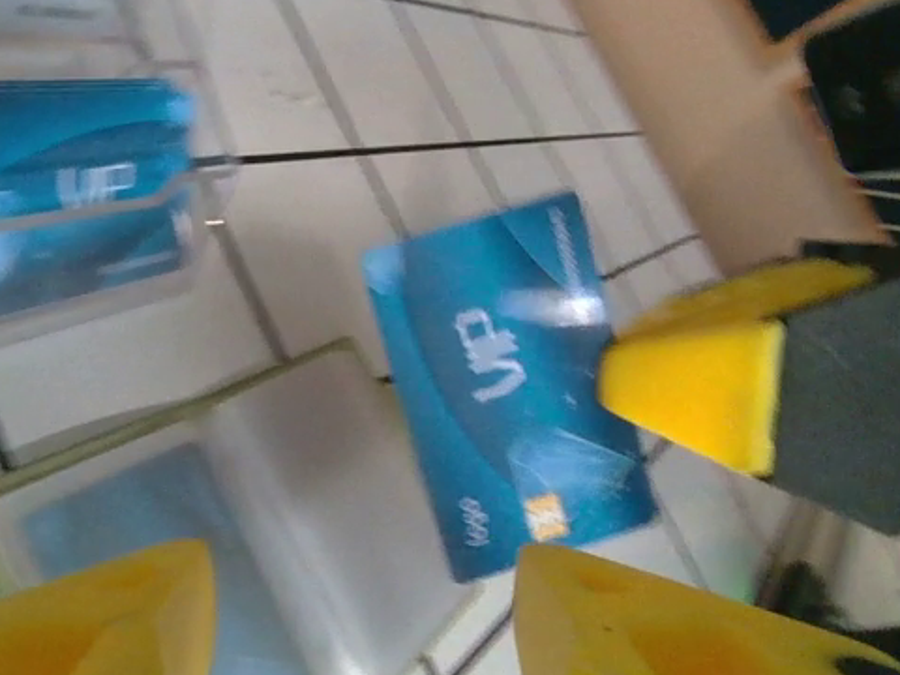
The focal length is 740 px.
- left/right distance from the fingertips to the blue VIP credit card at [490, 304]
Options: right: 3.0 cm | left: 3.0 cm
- right: 3.0 cm
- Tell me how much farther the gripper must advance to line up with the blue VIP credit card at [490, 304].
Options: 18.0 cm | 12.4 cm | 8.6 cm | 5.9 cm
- 8.6 cm
